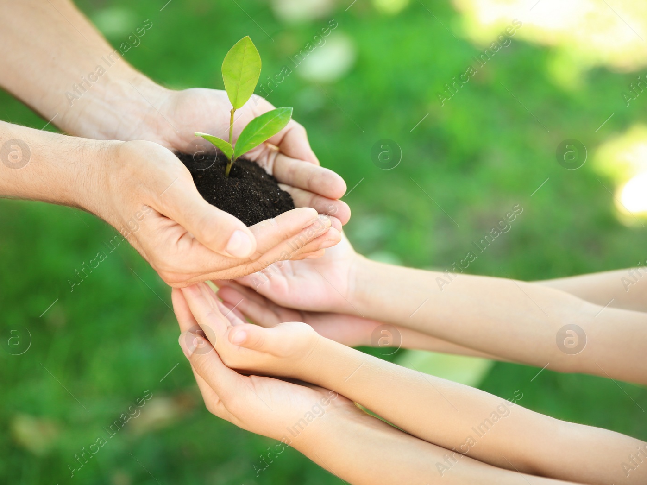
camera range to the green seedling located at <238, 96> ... 48.8 centimetres.
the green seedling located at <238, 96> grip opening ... 6.9 centimetres.
